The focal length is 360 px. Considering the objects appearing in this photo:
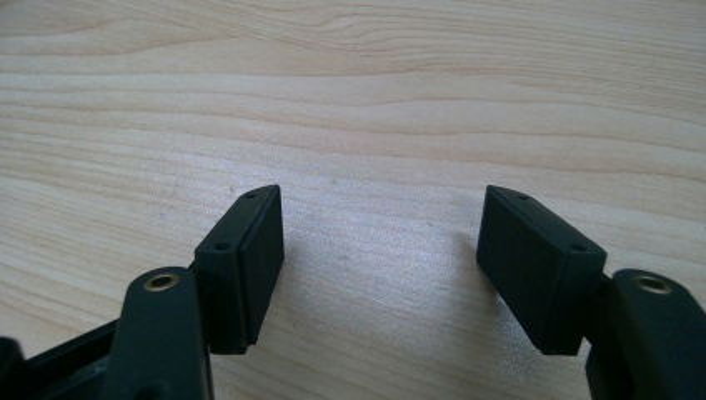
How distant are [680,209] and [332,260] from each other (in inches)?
4.53

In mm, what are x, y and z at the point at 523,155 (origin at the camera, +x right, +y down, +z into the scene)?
(60, -15, 127)

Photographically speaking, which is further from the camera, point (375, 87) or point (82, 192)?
point (375, 87)

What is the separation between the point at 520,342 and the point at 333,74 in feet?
0.374

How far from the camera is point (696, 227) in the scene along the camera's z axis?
0.115 m

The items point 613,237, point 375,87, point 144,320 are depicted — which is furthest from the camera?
point 375,87

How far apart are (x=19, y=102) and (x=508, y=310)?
0.186 m

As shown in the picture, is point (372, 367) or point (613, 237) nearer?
point (372, 367)

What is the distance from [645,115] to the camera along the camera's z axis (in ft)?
0.452

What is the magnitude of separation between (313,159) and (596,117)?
109 mm

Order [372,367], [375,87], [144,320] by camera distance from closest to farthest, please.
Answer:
[144,320], [372,367], [375,87]

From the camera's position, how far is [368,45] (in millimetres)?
153

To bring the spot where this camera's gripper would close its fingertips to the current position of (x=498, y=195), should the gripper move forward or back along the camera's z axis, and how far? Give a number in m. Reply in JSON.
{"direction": "back", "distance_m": 0.026}

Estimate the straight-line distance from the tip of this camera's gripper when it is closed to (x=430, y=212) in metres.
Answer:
0.016

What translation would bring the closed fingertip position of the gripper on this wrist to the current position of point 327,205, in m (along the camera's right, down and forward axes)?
(-0.017, -0.005, 0.004)

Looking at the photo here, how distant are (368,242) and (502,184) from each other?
50mm

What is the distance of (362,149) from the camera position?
5.01 inches

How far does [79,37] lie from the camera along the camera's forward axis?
154 mm

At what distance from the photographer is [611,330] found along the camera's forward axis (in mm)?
61

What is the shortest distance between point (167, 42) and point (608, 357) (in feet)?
0.588

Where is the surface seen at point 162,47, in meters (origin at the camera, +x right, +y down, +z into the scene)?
(-0.080, -0.064, 0.151)

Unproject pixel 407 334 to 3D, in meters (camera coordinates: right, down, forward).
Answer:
(0.015, 0.036, 0.097)

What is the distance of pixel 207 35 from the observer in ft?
0.510

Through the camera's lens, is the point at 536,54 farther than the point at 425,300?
Yes

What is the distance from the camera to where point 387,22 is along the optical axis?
6.35 inches

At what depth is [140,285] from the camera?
61mm

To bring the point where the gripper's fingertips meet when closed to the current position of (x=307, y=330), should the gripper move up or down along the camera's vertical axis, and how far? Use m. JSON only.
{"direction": "down", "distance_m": 0.028}
